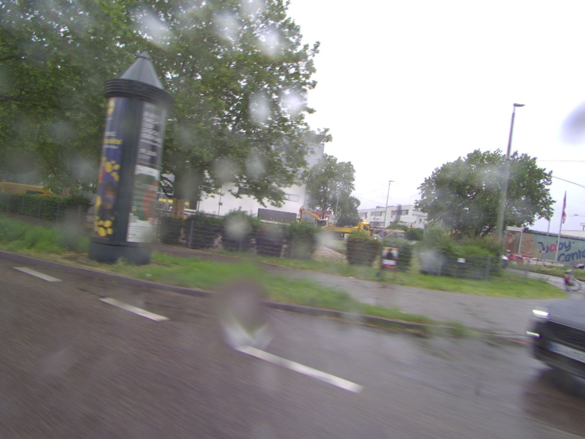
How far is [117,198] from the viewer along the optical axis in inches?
342

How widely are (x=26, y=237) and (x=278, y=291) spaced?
21.7ft

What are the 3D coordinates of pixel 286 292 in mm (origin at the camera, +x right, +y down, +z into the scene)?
(-125, 1504, 7650)

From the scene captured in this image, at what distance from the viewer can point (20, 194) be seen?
1245 inches

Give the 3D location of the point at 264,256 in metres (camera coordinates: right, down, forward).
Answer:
(-1.39, 1.78, 17.88)

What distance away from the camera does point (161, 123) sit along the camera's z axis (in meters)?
9.34

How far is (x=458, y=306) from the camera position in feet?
33.7

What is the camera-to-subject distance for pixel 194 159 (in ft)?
55.2

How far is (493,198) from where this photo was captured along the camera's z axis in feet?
219

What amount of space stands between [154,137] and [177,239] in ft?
33.3

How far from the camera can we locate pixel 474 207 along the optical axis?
225 feet

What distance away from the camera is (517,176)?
68759 millimetres

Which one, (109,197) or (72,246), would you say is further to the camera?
(72,246)

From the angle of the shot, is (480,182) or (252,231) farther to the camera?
(480,182)

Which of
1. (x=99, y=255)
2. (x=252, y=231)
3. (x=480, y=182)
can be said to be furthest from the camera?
(x=480, y=182)

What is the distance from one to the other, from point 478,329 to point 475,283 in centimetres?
993

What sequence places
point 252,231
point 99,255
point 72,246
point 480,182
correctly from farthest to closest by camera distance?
point 480,182 → point 252,231 → point 72,246 → point 99,255

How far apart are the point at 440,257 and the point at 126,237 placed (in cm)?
1531

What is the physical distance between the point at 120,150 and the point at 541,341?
9.08m

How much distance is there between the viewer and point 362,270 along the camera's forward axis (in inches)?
626

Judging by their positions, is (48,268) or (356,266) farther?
(356,266)

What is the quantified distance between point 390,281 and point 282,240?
20.2 feet

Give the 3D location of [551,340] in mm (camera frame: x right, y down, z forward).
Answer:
(3469, 1560, 4939)
